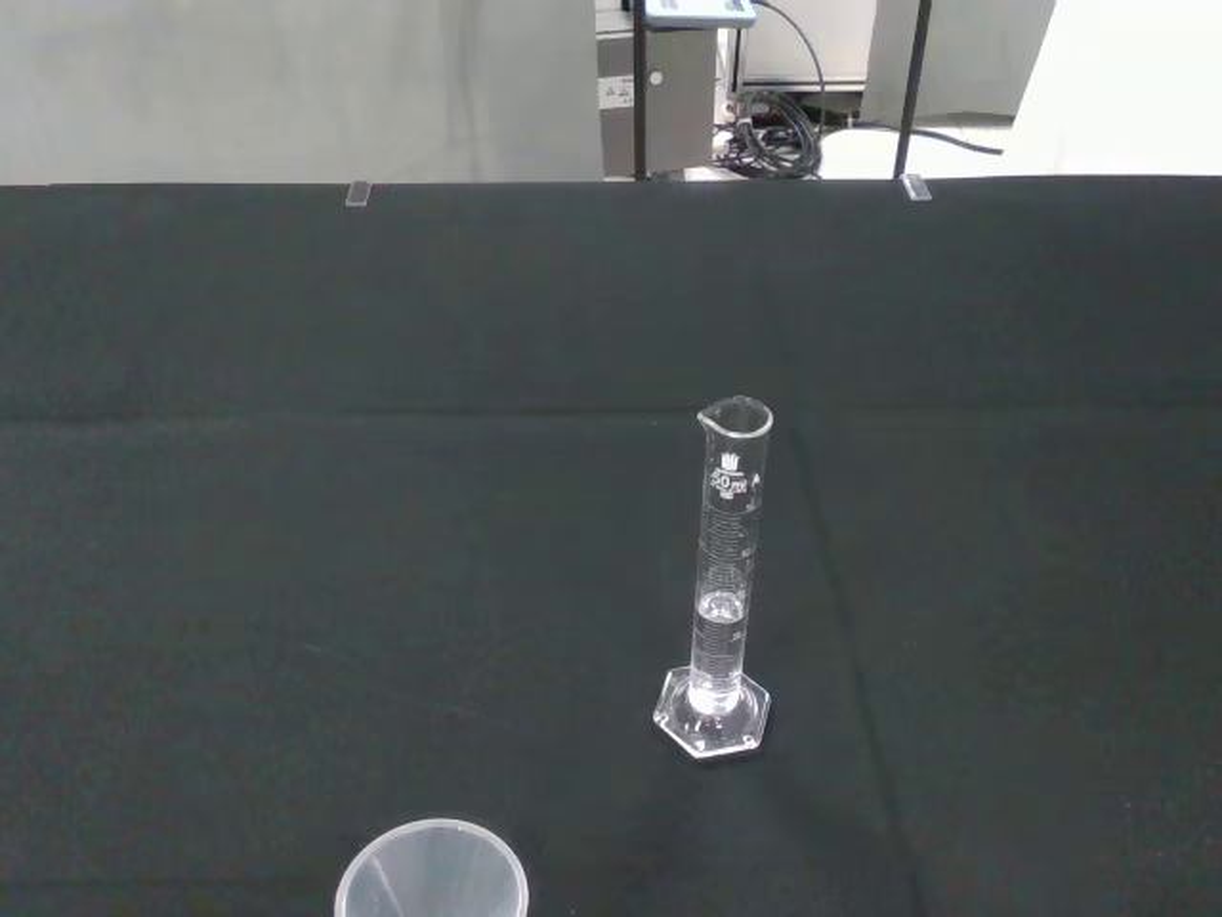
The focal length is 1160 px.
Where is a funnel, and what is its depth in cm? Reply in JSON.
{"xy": [430, 875], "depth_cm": 40.4}
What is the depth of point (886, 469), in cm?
76.6
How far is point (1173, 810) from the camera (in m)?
0.575
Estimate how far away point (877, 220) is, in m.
1.019
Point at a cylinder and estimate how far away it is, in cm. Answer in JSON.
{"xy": [724, 581], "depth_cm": 53.5}
